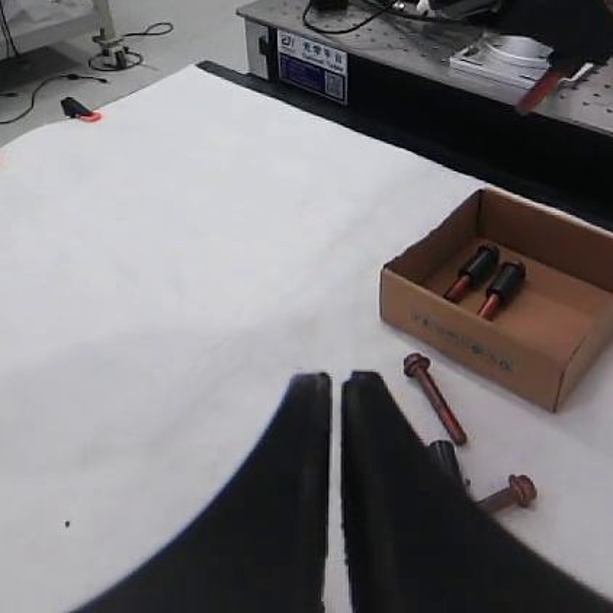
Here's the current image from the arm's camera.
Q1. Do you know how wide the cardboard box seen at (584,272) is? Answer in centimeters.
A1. 15.2 cm

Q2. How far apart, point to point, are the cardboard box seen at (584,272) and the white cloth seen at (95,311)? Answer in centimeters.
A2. 39.4 cm

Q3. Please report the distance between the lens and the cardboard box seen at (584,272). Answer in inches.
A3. 22.4 in

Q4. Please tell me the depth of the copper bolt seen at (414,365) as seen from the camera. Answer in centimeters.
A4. 49.9 cm

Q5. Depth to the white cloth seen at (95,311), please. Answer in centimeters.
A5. 56.9 cm

